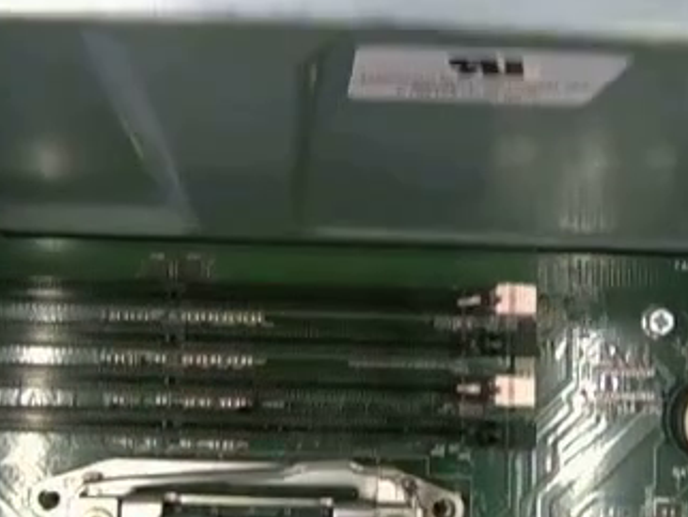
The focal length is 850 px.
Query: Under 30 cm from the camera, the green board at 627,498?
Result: Yes
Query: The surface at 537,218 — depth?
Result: About 18.3 cm
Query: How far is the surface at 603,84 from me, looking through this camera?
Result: About 10.2 cm
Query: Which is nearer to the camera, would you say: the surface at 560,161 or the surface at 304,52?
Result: The surface at 304,52
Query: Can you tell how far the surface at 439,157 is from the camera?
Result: About 13.6 cm
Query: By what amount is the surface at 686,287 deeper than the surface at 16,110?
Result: About 9.4 cm
